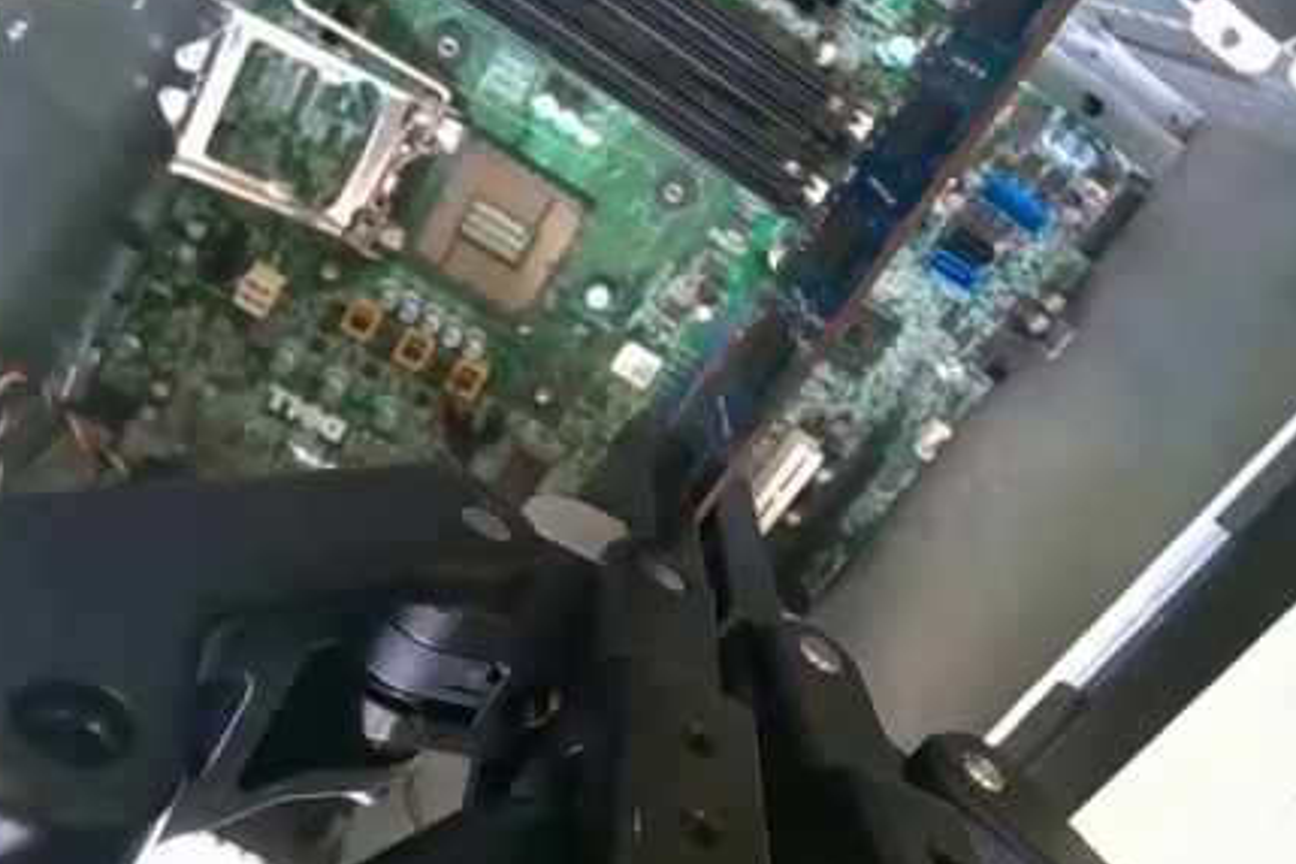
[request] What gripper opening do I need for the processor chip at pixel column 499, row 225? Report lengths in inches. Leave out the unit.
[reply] 1.6
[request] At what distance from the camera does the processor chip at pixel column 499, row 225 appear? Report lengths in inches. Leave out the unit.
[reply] 14.0
